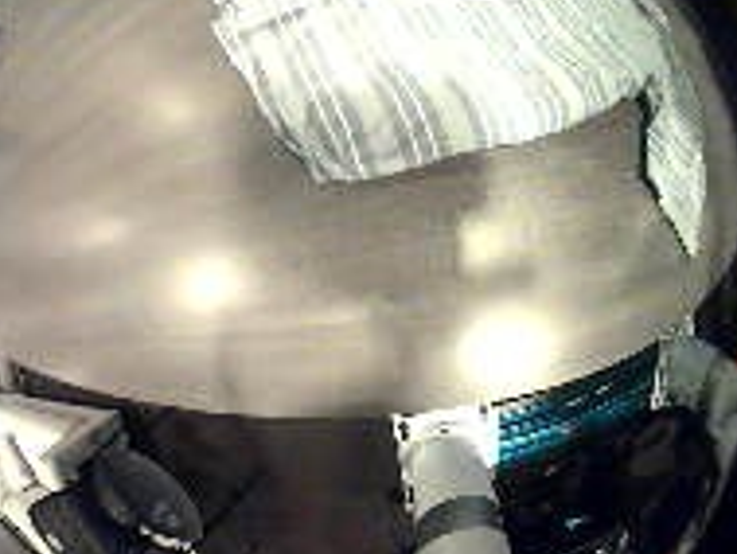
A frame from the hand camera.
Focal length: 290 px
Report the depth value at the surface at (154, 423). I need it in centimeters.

About 82.8 centimeters from the camera.

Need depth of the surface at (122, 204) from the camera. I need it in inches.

I'd say 9.8 inches.

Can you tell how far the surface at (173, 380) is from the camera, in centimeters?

That's 28.2 centimeters.

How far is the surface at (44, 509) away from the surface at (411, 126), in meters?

That's roughly 1.492 meters.

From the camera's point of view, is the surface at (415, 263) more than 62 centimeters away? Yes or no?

No

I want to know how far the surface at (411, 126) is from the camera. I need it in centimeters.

22.2 centimeters, roughly.

